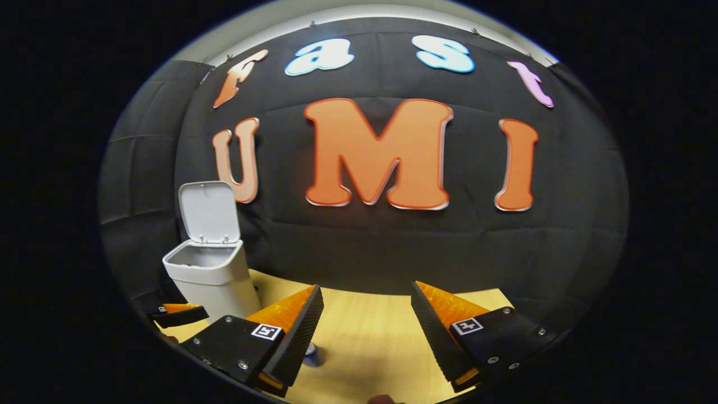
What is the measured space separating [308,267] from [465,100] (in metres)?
0.787

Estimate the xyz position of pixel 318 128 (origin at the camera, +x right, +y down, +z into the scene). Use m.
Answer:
(-0.109, -0.240, 0.426)

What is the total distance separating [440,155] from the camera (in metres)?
0.404

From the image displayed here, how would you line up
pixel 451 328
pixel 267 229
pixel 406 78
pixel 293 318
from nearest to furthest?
pixel 451 328 → pixel 293 318 → pixel 406 78 → pixel 267 229

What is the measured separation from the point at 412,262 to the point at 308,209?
0.365 m

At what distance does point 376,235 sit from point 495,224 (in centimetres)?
37.6

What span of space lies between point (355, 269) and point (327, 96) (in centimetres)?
60.2

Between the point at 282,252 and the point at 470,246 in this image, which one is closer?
the point at 470,246

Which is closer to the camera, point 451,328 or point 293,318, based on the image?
point 451,328

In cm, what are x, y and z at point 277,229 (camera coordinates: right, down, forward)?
(-26.7, 8.0, 53.6)

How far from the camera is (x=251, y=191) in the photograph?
48.3 centimetres

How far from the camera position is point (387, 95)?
1.252 feet

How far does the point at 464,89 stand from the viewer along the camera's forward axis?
335mm

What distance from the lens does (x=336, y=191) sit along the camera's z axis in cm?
47.4

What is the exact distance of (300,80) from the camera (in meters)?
0.393

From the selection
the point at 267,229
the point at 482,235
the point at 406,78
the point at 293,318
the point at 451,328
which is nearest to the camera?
the point at 451,328

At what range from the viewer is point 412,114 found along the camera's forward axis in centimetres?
38.3

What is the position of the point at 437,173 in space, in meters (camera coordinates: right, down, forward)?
(0.201, -0.098, 0.419)

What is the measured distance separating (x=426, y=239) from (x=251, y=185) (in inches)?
21.87

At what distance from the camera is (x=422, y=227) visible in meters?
0.473

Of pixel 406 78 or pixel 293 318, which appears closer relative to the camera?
pixel 293 318

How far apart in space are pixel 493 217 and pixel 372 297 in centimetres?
56.0

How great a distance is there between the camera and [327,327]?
48.4 cm
